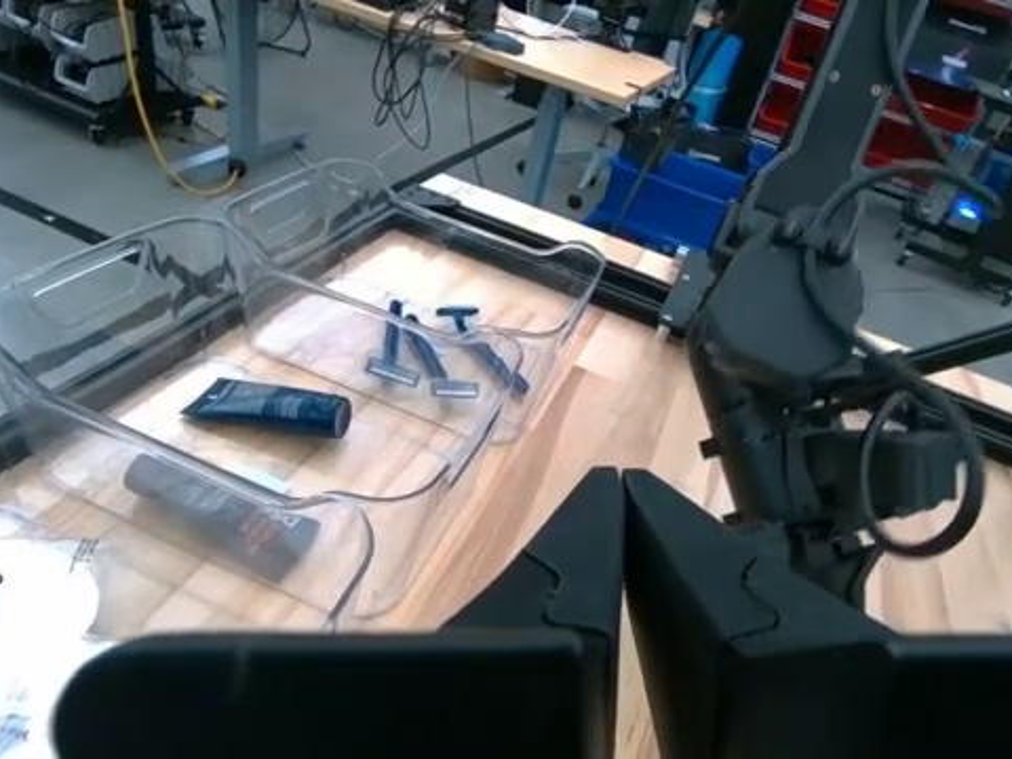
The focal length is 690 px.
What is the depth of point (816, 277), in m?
0.29
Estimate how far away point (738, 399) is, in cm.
34.8
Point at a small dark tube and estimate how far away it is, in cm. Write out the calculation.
Position in the image: (289, 410)
Endpoints: (199, 396), (351, 419)
Apparent size = sqrt((351 - 199)^2 + (419 - 396)^2) = 154 px
Physical size ≈ 10.5 cm
Depth = focal length * physical size / apparent size = 690 * 10.5 / 154 = 47.0 cm
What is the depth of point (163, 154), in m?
2.55
